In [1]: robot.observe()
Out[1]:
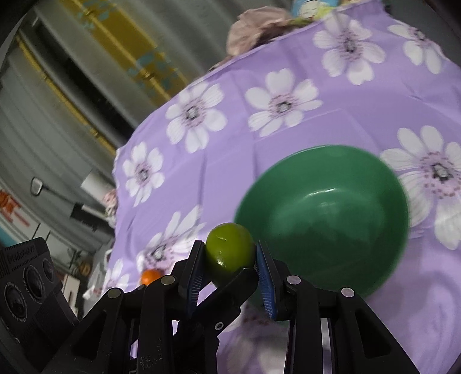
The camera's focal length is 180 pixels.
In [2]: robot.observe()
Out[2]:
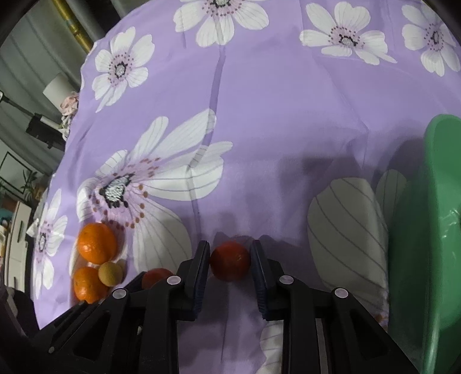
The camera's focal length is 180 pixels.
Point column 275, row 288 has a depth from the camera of 7 centimetres.
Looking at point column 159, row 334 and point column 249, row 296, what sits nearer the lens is point column 159, row 334.
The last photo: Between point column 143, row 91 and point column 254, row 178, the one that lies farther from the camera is point column 143, row 91.
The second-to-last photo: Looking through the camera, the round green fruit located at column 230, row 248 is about 10 centimetres away.
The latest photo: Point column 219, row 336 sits 10 centimetres from the camera.
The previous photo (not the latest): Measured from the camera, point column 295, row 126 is 42 centimetres away.
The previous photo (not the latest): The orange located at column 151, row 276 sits 32 centimetres from the camera.
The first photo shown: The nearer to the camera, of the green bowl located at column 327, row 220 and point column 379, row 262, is point column 379, row 262.
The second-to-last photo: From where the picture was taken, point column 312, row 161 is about 22 centimetres away.
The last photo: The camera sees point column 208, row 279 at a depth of 12 centimetres.
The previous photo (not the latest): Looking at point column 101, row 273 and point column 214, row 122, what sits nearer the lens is point column 214, row 122.
